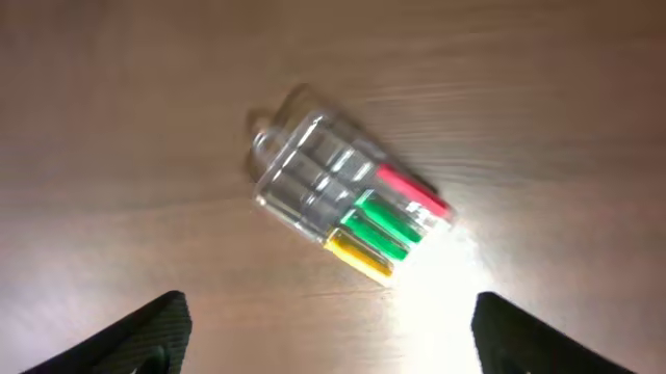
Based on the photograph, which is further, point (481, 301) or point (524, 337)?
point (481, 301)

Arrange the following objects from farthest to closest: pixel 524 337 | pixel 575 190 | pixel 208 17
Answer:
pixel 575 190, pixel 208 17, pixel 524 337

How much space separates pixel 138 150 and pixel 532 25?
0.25 meters

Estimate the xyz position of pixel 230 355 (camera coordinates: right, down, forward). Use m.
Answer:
(-0.080, 0.137, 0.269)

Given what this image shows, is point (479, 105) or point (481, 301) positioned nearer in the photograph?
point (481, 301)

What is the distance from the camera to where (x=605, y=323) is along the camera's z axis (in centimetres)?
27.0

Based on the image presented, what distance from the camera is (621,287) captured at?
0.26 m

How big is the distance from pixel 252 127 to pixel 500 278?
0.690 feet

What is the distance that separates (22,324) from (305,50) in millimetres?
292

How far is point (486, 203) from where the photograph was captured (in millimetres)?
232

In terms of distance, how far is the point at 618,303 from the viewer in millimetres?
264

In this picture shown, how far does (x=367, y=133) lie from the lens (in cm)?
21.3

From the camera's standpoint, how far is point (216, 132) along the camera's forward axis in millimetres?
210

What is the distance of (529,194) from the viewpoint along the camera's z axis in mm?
231

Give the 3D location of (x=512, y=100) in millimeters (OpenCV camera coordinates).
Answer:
(114, -53, 209)

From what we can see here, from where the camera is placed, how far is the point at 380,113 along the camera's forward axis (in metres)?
0.21

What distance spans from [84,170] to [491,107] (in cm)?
26.2
